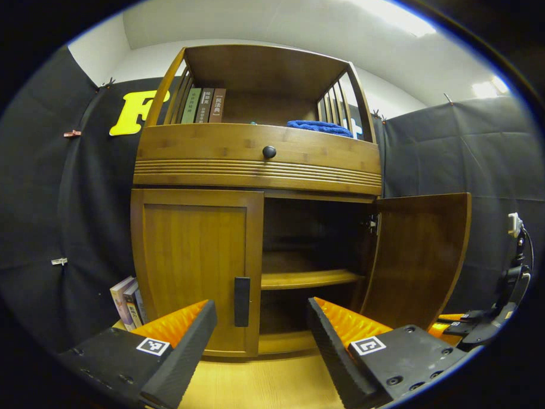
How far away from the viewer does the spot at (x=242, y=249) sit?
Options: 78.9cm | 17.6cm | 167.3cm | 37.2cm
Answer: 37.2cm
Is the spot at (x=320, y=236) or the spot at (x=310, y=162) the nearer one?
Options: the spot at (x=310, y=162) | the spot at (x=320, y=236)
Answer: the spot at (x=310, y=162)
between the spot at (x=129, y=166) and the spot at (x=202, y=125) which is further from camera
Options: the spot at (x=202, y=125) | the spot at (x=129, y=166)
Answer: the spot at (x=129, y=166)
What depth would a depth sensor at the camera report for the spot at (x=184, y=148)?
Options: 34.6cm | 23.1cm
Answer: 34.6cm
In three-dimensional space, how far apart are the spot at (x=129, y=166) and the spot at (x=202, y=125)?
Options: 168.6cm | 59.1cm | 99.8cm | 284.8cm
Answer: 59.1cm
